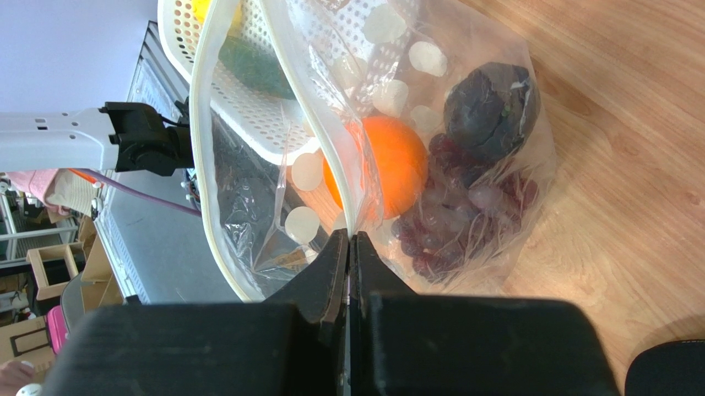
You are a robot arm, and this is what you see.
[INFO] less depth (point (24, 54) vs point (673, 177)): point (673, 177)
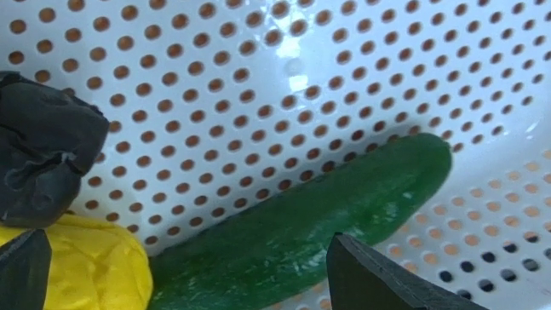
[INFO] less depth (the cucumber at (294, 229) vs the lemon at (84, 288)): lemon
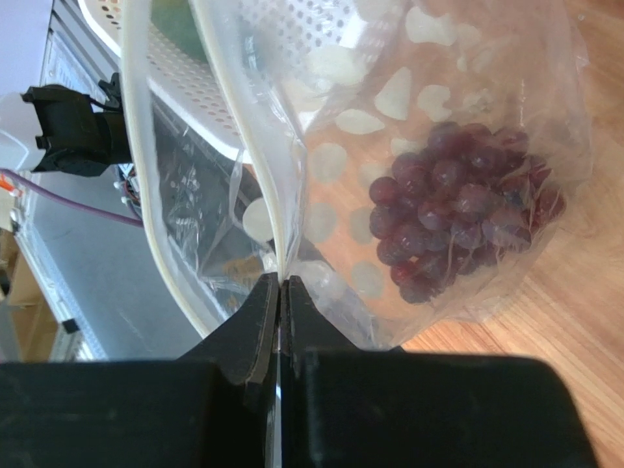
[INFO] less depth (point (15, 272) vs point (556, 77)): point (556, 77)
